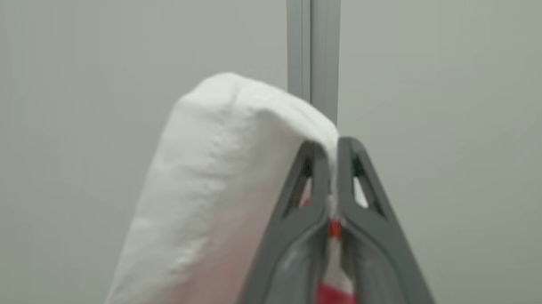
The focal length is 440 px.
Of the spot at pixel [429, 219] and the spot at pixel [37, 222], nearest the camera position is the spot at pixel [37, 222].
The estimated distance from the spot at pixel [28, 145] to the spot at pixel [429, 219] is 51.0 centimetres.
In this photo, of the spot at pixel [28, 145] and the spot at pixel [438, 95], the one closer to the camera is the spot at pixel [28, 145].
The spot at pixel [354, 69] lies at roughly 52.4 centimetres from the camera.
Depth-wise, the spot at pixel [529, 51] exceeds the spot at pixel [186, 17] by 14.3 centimetres.
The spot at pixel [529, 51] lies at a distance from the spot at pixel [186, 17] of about 48.8 centimetres.
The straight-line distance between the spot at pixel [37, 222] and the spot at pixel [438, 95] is 48.3 centimetres.
